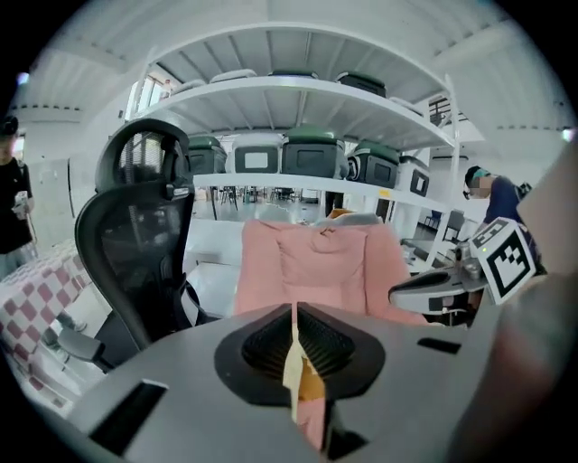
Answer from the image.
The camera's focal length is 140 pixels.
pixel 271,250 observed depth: 446 millimeters
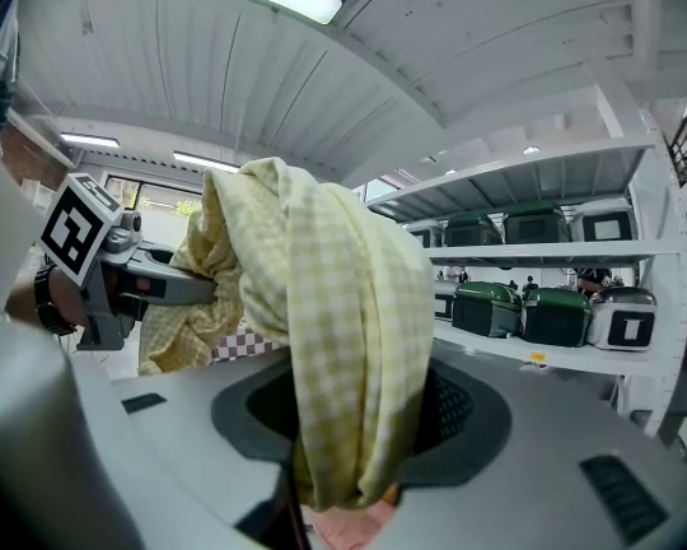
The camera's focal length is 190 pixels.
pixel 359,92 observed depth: 1276 millimeters
